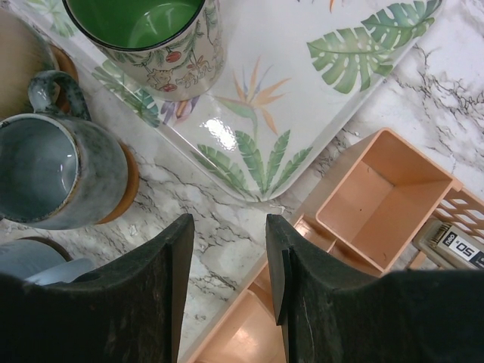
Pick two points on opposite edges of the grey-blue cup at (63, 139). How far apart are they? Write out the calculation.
Actual span: about 13.0 cm
Edge pixels: (63, 72), (63, 228)
Span in the image = 228 - 72 = 156 px
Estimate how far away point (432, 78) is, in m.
0.300
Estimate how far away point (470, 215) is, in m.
0.232
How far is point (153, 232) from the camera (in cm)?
30.0
